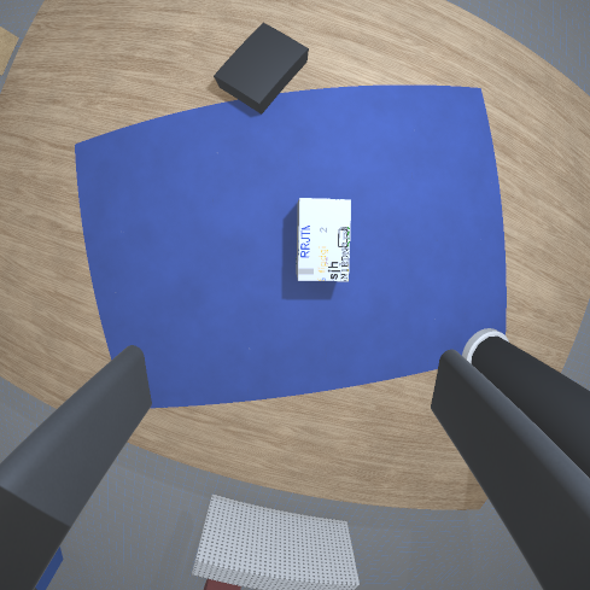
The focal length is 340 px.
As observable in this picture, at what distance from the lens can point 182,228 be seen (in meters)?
0.451

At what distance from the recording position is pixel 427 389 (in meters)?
0.512

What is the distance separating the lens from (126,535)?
4.830 ft

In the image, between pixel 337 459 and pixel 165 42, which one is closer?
pixel 165 42

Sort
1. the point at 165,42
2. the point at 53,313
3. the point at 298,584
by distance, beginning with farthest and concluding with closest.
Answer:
the point at 298,584
the point at 53,313
the point at 165,42

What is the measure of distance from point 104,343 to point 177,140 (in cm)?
33.5

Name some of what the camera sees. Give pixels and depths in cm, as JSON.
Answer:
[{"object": "box", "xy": [323, 239], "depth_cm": 38.8}]

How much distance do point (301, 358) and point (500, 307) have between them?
1.107 feet

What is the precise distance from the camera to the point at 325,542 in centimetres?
126.9

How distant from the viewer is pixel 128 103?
0.409m

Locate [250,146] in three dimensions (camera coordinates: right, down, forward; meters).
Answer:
(-0.062, -0.204, 0.431)

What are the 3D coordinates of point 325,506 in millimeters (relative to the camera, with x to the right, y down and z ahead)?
(144, 1025, 1416)

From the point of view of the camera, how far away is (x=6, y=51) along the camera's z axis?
881 mm

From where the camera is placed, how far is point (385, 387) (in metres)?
0.509

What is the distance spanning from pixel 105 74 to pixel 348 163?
1.355 ft

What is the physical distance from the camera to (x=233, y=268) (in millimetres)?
465

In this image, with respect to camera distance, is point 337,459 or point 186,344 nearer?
point 186,344

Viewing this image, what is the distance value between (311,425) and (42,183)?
598 millimetres
